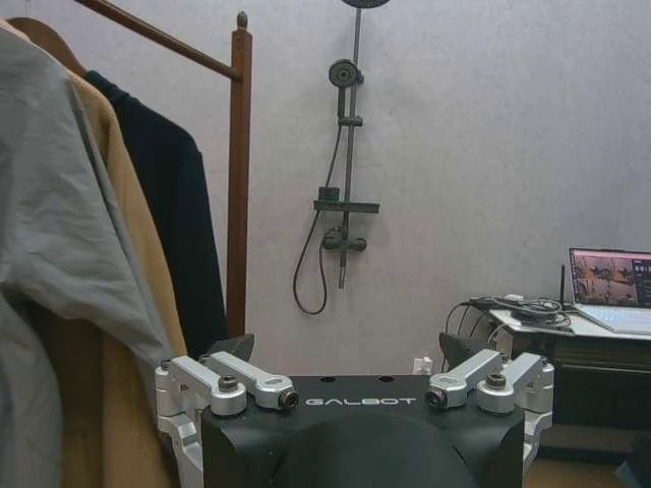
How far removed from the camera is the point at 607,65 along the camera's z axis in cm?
168.2

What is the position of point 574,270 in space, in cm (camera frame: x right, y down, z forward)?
(97.2, 9.0, 156.9)

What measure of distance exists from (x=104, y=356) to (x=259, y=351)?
148.6 cm

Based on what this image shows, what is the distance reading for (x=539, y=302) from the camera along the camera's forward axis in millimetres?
1633

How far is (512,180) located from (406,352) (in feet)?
2.949

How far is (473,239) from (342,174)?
0.651 meters

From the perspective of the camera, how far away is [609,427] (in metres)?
1.385

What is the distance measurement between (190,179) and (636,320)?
5.107ft

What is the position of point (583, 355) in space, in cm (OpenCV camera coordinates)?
(84.7, 35.5, 131.6)

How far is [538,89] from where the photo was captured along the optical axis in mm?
1708

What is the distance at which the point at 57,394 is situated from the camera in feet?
1.323

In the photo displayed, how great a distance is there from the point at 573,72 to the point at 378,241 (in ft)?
3.576

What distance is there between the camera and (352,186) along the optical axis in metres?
1.793

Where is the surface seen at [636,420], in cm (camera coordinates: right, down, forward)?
(102.0, 57.0, 131.4)

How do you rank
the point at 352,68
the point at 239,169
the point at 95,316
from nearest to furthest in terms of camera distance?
the point at 95,316
the point at 239,169
the point at 352,68

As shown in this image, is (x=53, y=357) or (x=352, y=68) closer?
(x=53, y=357)

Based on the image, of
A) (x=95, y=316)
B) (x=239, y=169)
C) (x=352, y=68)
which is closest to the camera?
(x=95, y=316)

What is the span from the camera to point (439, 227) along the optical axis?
5.857 ft

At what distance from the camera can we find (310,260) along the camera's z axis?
1.831 metres

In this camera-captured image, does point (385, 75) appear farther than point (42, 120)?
Yes

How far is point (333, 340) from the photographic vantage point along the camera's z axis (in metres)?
1.858

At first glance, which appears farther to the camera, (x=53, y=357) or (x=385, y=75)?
(x=385, y=75)

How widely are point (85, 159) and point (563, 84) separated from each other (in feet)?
6.251
